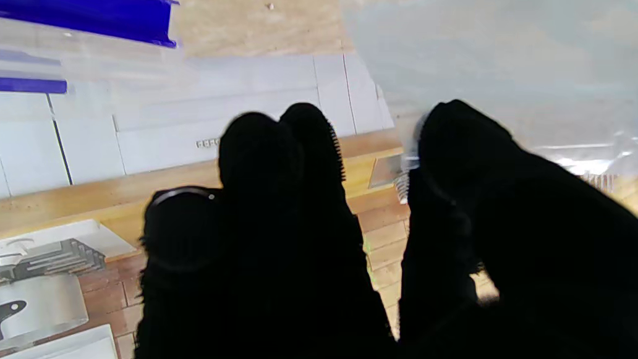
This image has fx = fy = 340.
1. I'd like the distance from the camera to the spot at pixel (134, 221). [cm]
40.3 cm.
2. I'd like the distance from the camera to the spot at pixel (60, 96). [cm]
35.9 cm.
3. I'd like the distance from the camera to the spot at pixel (366, 172). [cm]
51.1 cm.
4. I'd like the distance from the camera to the spot at pixel (250, 44). [cm]
36.3 cm.
